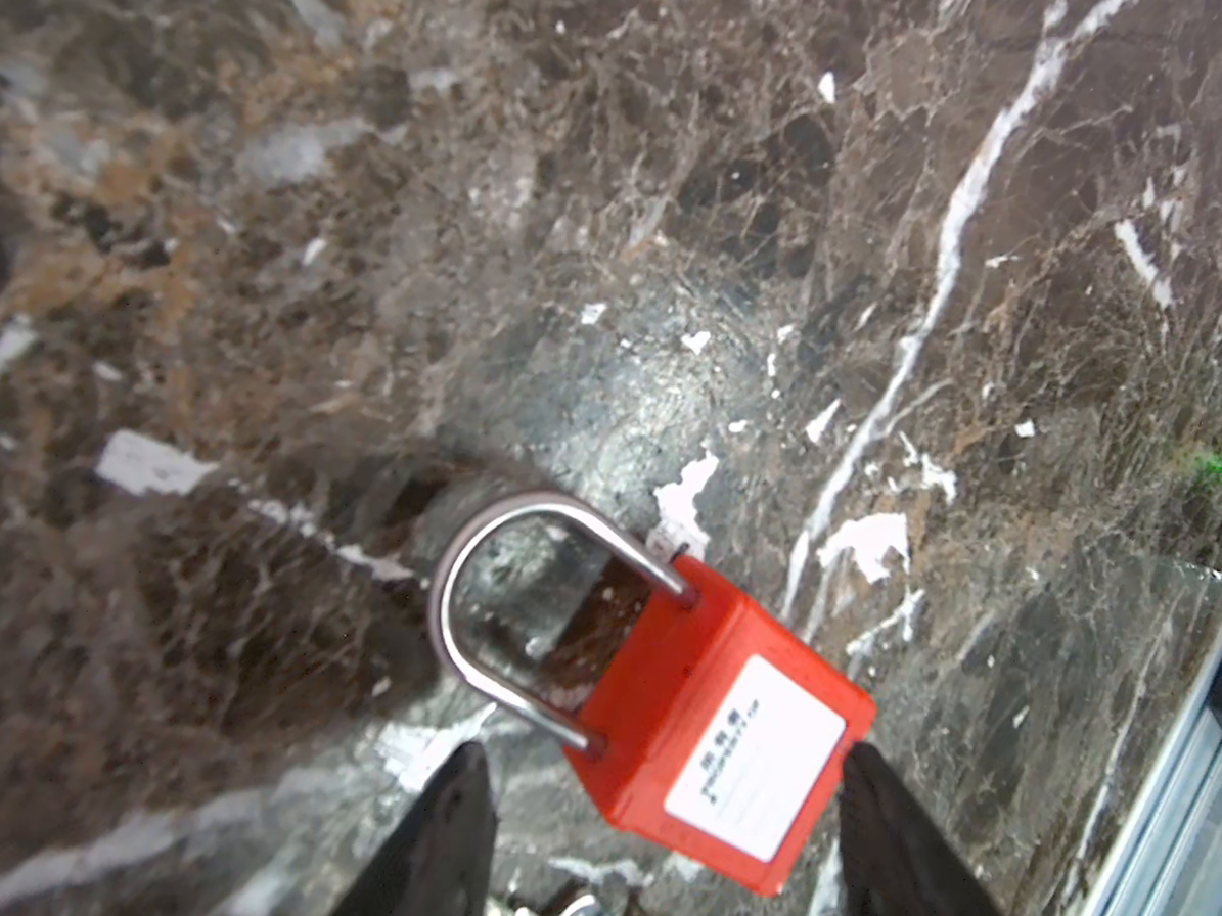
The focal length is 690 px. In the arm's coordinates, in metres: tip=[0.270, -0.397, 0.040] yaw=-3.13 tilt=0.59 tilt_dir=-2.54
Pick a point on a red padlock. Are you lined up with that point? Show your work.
Red padlock: at (718, 724)
Going straight down, the gripper lands at: (578, 688)
Error right in the image: about 0.018 m
Error up in the image: about -0.004 m
Image right, in the arm's axes = (cos(yaw), sin(yaw)) = (cos(-3.13), sin(-3.13)) = (-1.000, -0.012)
Image up, in the arm's axes = (-sin(yaw), cos(yaw)) = (0.012, -1.000)
Move = error right * image right + error up * image up = 0.018 * (-1.000, -0.012) + (-0.004) * (0.012, -1.000) = (-0.018, 0.004) m
Target = tip + move = (0.270, -0.397) + (-0.018, 0.004) = (0.252, -0.393) m
Length of the move = sqrt((-0.018)^2 + 0.004^2) = 0.018 m
Lined up (within 0.02 m)? 0.018 < 0.02, so yes
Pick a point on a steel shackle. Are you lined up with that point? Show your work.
Steel shackle: at (534, 502)
Going straight down, the gripper lands at: (578, 688)
Error right in the image: about -0.009 m
Error up in the image: about 0.033 m
Image right, in the arm's axes = (cos(yaw), sin(yaw)) = (cos(-3.13), sin(-3.13)) = (-1.000, -0.012)
Image up, in the arm's axes = (-sin(yaw), cos(yaw)) = (0.012, -1.000)
Move = error right * image right + error up * image up = -0.009 * (-1.000, -0.012) + 0.033 * (0.012, -1.000) = (0.009, -0.033) m
Target = tip + move = (0.270, -0.397) + (0.009, -0.033) = (0.279, -0.430) m
Length of the move = sqrt(0.009^2 + (-0.033)^2) = 0.034 m
Lined up (within 0.02 m)? 0.034 >= 0.02, so no
